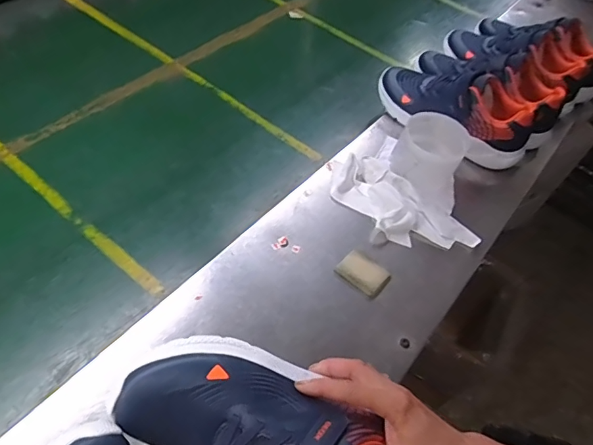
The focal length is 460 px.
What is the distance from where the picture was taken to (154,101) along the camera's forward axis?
80.6cm

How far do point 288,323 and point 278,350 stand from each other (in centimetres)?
3.4

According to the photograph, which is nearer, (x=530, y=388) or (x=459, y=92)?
(x=459, y=92)

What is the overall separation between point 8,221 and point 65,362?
8.99 inches

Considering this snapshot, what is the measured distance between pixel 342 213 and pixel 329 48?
490 millimetres

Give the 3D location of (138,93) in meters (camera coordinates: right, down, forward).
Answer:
(-0.284, -0.231, 0.816)

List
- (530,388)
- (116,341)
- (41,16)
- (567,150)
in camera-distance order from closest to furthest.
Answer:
(116,341), (41,16), (530,388), (567,150)

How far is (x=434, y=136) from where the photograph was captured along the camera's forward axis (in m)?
0.70

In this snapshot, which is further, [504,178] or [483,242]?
[504,178]

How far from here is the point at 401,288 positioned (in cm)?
59.4

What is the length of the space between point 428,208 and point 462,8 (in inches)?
29.97

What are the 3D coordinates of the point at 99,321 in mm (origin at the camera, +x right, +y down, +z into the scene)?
(-235, 118, 532)

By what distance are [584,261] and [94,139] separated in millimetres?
1648

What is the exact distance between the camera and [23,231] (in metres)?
0.60

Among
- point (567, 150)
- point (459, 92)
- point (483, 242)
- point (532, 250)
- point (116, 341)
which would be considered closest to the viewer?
point (116, 341)

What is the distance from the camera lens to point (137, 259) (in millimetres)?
598

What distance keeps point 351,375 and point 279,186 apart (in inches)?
14.62

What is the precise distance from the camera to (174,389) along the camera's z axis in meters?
0.35

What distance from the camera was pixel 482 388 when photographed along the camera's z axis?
3.986 feet

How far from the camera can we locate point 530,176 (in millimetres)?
776

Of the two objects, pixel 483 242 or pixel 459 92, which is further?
pixel 459 92

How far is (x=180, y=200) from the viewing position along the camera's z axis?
676 millimetres

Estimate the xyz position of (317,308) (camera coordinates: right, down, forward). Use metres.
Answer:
(0.025, 0.106, 0.559)
